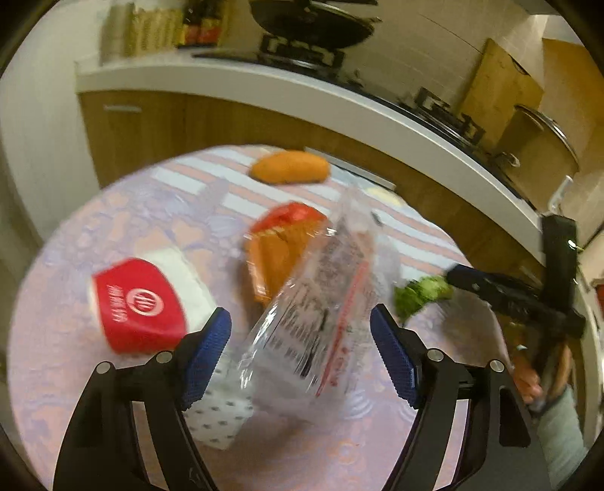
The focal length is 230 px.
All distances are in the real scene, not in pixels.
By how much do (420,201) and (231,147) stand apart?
0.969 feet

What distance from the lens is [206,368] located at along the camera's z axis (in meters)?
0.08

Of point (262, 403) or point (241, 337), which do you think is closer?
point (262, 403)

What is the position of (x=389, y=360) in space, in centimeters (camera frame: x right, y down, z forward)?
(3.8, 4.8, 8.8)

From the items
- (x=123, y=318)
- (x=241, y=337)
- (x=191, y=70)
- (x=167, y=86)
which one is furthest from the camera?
(x=167, y=86)

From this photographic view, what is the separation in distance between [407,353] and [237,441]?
0.12 m

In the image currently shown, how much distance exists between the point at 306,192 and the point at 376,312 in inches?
7.37

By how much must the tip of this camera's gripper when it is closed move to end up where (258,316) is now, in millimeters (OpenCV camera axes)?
(-33, 15, 36)

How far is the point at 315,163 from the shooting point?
25.0 cm

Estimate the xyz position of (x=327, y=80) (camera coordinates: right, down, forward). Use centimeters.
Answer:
(4.2, -27.7, 30.3)

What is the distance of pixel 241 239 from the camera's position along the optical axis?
0.20 m

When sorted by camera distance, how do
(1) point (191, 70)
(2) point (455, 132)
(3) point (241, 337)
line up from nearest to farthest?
(3) point (241, 337), (1) point (191, 70), (2) point (455, 132)

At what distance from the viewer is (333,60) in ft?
1.41

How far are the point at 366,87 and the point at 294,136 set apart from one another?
18.3cm

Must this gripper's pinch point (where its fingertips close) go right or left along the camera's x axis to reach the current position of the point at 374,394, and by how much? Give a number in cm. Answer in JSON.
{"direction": "right", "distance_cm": 5.7}

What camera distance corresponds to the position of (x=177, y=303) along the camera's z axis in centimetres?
12.5

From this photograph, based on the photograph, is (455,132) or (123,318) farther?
(455,132)

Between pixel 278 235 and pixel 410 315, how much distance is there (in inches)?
5.56

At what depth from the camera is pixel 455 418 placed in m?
0.14

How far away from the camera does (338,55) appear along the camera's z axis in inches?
16.46

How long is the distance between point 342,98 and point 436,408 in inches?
12.20

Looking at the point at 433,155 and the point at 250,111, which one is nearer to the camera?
the point at 433,155

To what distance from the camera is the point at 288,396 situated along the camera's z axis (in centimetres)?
13.5

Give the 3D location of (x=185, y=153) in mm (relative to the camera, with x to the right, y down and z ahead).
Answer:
(-224, -185, 378)

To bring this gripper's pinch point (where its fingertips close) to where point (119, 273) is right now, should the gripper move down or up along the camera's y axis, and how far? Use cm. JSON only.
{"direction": "up", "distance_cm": 2.0}

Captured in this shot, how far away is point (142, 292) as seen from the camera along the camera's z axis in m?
0.11

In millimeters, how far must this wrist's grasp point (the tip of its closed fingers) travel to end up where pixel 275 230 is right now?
59
